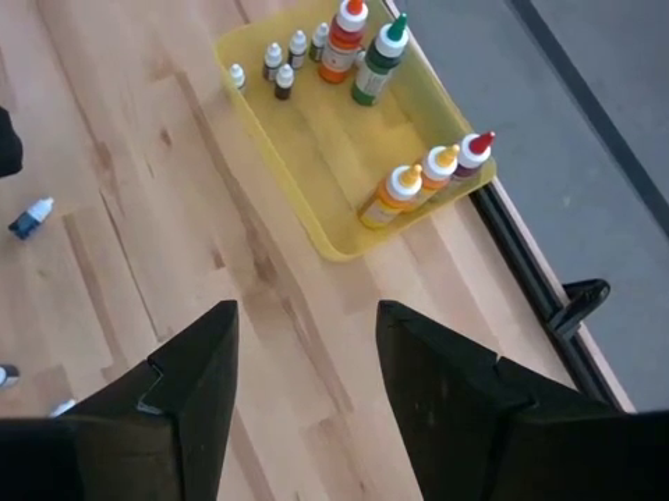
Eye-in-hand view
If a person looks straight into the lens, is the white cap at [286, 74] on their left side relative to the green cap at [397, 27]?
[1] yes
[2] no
2
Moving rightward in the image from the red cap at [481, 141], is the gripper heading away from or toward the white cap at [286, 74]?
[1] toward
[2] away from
2
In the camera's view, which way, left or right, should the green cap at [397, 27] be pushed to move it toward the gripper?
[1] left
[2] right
1
